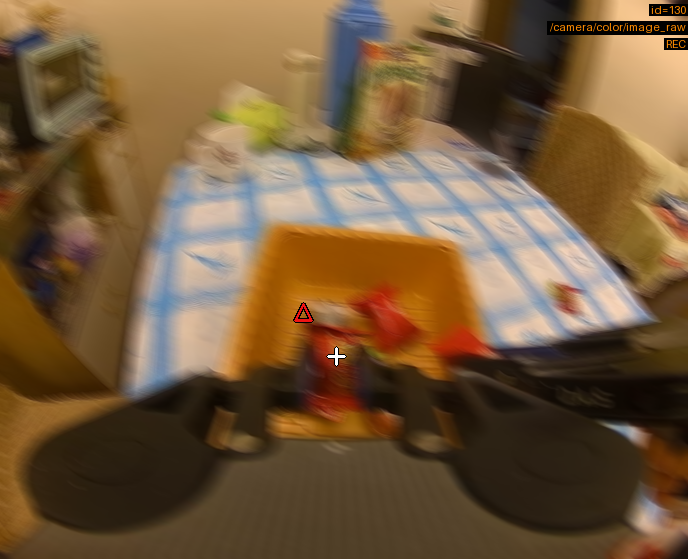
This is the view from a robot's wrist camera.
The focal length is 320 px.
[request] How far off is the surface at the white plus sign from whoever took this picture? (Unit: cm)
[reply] 14.4
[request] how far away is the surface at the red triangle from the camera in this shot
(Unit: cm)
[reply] 33.7
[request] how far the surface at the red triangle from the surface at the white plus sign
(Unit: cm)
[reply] 19.6
